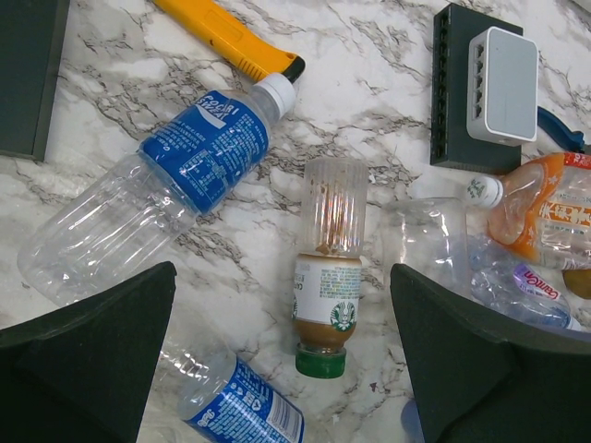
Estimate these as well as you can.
Input: Printed on a clear overhead transparency and flipped over, which side of the black rectangle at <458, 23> would the brown bottle at <327, 281> show up on, left or right?
Options: left | right
Output: right
Input: If a gripper meant to grasp the leftmost of the brown bottle at <327, 281> or the black rectangle in the image slipped onto the other one, which did it end up grasping?
Options: the black rectangle | the brown bottle
Output: the black rectangle
Input: With a gradient filter shading the lower part of the frame, which of the brown bottle at <327, 281> or the black rectangle receives heavier shading?
Options: the brown bottle | the black rectangle
Output: the brown bottle
